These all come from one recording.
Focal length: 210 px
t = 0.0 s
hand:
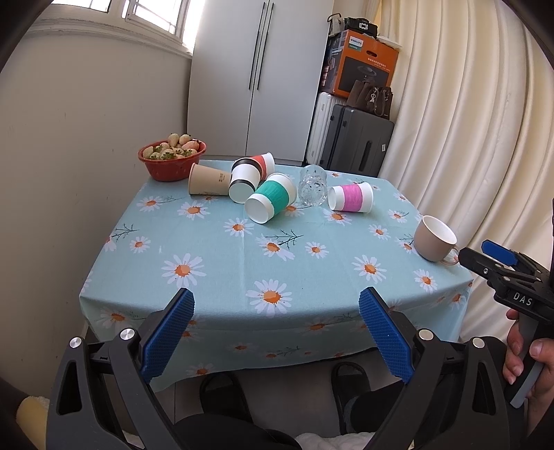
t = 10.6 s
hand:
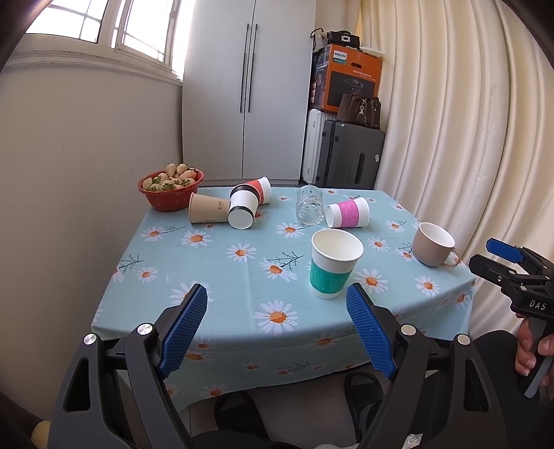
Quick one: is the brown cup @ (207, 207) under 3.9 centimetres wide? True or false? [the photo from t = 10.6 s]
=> false
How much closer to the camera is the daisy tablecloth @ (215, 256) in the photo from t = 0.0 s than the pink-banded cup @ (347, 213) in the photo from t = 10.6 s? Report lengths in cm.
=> 14.9 centimetres
